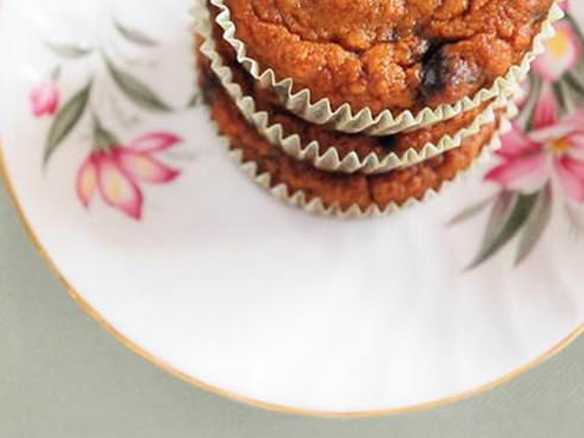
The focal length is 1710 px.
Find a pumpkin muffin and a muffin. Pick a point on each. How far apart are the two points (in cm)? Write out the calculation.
Pumpkin muffin: pixel (337, 181), depth: about 37.9 cm
Muffin: pixel (325, 137), depth: about 36.2 cm
Difference in the image plane: about 1.1 cm
Depth difference = 37.9 - 36.2 = 1.7 cm
Total distance = sqrt(difference in the image plane^2 + depth difference^2) = sqrt(1.1^2 + 1.7^2) = 2.0 cm
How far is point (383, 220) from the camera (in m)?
0.387
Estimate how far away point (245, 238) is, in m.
0.384
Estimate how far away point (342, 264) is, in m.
0.382
